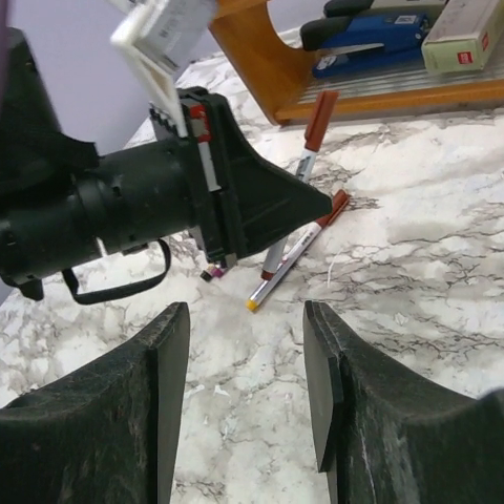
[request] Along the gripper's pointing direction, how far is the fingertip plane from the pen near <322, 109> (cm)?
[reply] Around 18.4 centimeters to go.
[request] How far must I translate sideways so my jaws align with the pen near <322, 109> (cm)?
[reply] Close to 4.5 centimeters to the right.
